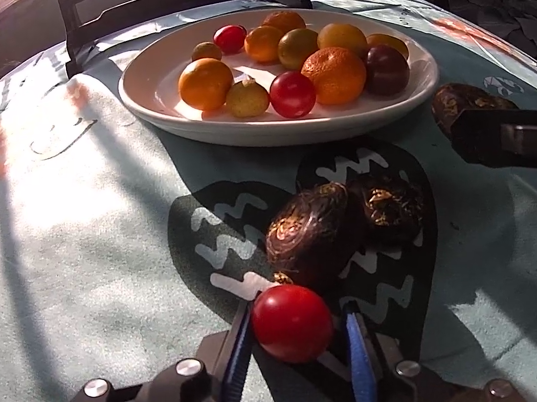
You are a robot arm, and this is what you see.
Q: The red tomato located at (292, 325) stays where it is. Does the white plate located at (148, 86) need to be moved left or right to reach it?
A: Right.
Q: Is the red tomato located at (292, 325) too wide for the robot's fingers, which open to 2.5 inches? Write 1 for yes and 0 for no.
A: 0
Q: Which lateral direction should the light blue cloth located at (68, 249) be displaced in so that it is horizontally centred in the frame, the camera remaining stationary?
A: Right.
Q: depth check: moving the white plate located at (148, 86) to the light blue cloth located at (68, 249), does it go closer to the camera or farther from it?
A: Closer.
